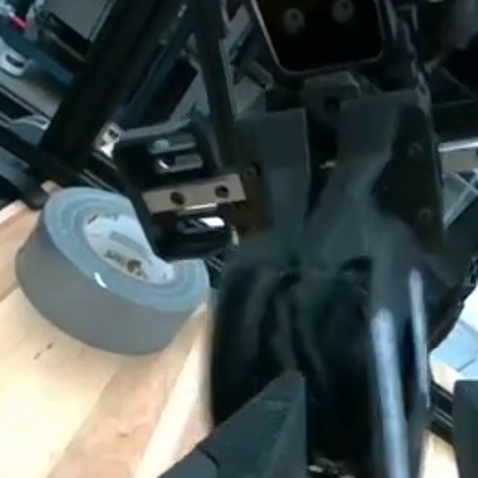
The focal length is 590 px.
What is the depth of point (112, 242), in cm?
48.1
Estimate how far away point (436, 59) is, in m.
0.214
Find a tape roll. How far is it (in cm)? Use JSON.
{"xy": [118, 297], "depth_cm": 39.7}
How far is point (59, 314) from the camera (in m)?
0.404
